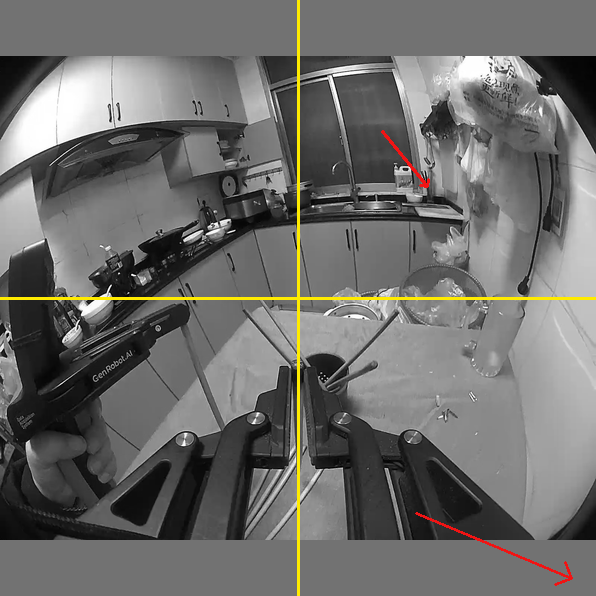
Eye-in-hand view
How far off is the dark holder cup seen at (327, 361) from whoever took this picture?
14.0 inches.
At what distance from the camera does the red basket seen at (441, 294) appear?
24.9 inches.
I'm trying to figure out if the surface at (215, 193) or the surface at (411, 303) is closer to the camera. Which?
The surface at (411, 303).
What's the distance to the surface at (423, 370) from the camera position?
15.6 inches.
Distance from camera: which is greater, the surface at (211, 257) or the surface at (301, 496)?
The surface at (211, 257).
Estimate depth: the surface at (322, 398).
3.7 inches.
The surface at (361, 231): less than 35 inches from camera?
No.
